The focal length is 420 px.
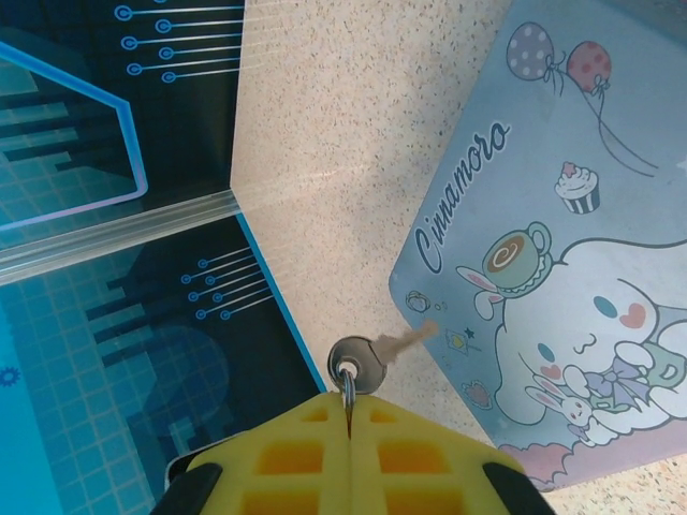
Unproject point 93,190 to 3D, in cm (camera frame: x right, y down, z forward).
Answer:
(-39.7, -11.3, 65.8)

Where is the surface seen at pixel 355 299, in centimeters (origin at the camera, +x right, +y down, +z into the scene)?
(1.2, 4.3, 47.6)

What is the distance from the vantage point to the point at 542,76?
12.6 centimetres

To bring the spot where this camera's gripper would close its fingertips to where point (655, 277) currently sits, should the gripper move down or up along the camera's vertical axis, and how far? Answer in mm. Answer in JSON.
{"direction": "up", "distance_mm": 30}

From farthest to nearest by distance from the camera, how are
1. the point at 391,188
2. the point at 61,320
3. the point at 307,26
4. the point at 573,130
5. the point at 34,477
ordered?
the point at 61,320
the point at 34,477
the point at 307,26
the point at 391,188
the point at 573,130

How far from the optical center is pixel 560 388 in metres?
0.161

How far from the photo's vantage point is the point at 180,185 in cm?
75.2

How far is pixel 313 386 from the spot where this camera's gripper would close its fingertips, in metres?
0.706

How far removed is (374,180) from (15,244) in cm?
64.9

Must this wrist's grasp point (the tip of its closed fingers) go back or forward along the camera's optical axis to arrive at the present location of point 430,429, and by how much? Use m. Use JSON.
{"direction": "back", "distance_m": 0.019}

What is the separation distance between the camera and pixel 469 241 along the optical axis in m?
0.176

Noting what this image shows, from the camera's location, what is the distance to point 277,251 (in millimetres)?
671

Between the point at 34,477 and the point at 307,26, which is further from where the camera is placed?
the point at 34,477

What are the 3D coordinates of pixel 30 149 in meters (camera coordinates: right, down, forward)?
(-0.406, -0.145, 0.537)

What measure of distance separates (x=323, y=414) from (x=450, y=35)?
23.6 cm

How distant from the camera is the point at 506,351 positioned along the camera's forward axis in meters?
0.181

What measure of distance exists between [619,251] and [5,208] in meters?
0.753

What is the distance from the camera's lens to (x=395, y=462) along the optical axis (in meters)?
0.072

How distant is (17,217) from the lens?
0.629m

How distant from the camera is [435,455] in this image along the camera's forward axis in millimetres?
70

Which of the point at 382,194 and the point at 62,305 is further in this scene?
the point at 62,305

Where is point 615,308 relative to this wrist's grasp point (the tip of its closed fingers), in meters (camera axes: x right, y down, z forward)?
(0.083, -0.020, 0.038)

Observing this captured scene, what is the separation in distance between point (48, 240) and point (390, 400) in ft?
2.052

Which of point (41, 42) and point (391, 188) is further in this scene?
point (41, 42)

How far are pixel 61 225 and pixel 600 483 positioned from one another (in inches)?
31.19

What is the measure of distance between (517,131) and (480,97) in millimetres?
19

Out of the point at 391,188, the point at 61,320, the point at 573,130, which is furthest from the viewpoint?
the point at 61,320
